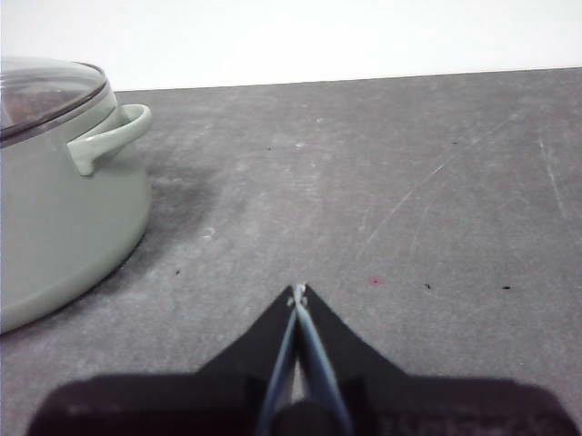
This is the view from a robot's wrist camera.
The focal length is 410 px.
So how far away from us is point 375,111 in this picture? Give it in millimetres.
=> In this image, the depth of point 375,111 is roughly 595mm.
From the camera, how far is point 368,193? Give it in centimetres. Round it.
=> In this image, the depth of point 368,193 is roughly 41cm.
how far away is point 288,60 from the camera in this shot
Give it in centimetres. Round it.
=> Looking through the camera, point 288,60 is about 74cm away.
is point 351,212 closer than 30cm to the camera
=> No.
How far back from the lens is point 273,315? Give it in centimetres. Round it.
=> From where the picture was taken, point 273,315 is about 11cm away.
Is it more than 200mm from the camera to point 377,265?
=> Yes.
